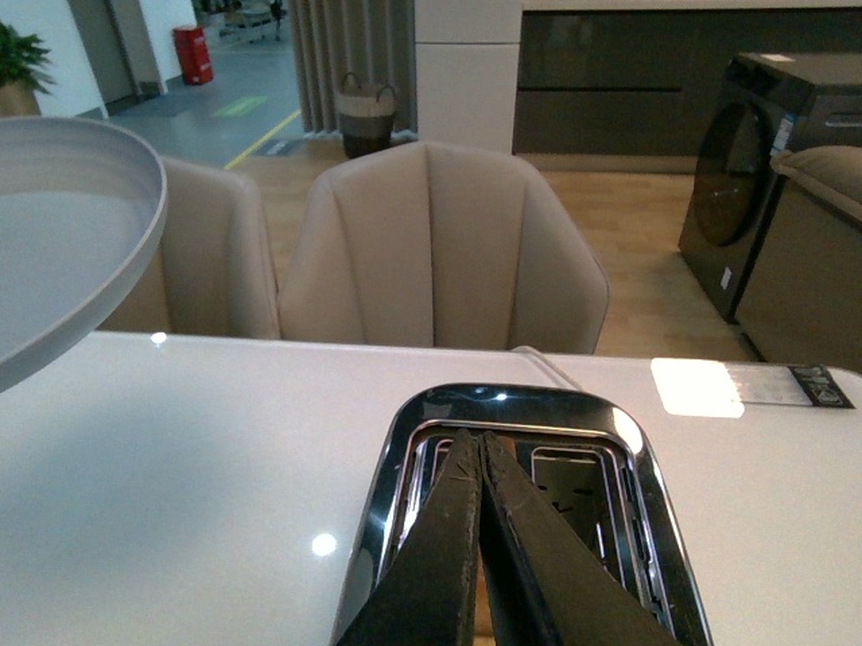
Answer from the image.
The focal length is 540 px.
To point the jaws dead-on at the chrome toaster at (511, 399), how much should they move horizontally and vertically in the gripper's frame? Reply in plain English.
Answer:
It's 0.039 m to the right and 0.128 m down in the gripper's frame.
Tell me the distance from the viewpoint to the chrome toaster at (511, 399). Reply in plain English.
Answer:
I'd say 0.322 m.
